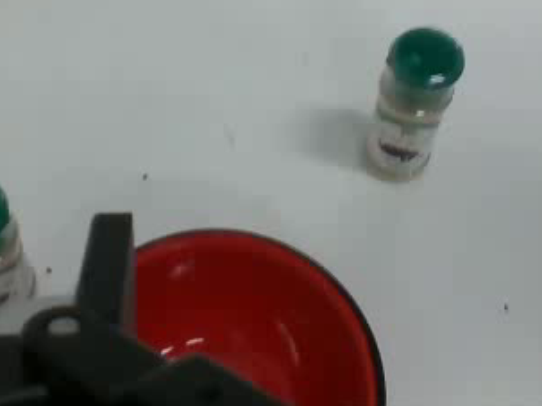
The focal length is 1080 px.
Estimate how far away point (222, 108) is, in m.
0.639
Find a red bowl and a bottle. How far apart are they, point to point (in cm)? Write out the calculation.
Red bowl: at (237, 297), depth ≈ 54.7 cm
Bottle: at (423, 70), depth ≈ 52.7 cm
Gap in the image plane ≈ 14.5 cm
Depth gap = 54.7 − 52.7 = 2.0 cm
Straight-line distance = √(gap in the image plane² + depth gap²) = √(14.5² + 2.0²) = 14.6 cm
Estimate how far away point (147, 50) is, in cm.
66.2
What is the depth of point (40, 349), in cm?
13.3
